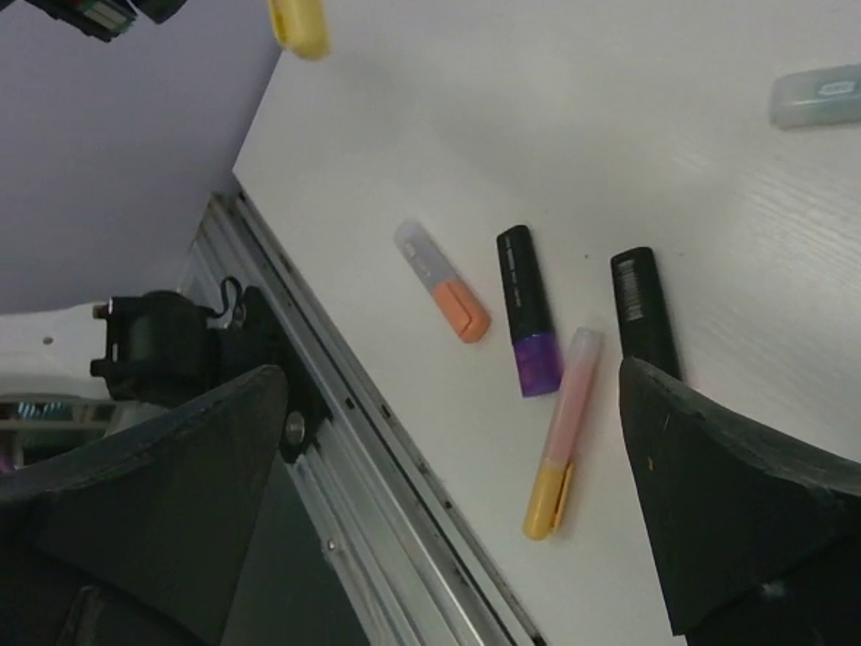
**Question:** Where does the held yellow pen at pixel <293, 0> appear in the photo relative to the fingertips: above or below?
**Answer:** Above

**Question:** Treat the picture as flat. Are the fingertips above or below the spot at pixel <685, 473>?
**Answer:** Above

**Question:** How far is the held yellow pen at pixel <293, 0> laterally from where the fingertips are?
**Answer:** Left: 5cm

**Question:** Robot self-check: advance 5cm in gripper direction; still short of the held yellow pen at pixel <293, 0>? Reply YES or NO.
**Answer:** YES

